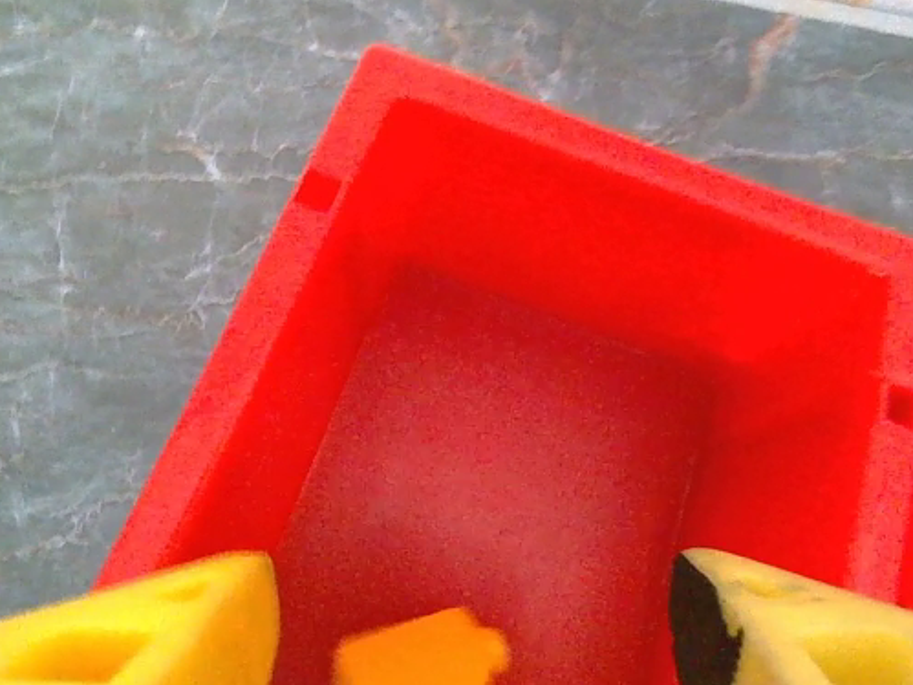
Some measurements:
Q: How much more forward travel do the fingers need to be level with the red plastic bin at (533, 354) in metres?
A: Approx. 0.109 m.
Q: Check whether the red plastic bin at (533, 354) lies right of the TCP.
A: yes
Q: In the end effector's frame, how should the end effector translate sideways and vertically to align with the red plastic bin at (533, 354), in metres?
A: 0.019 m right, 0.024 m down.
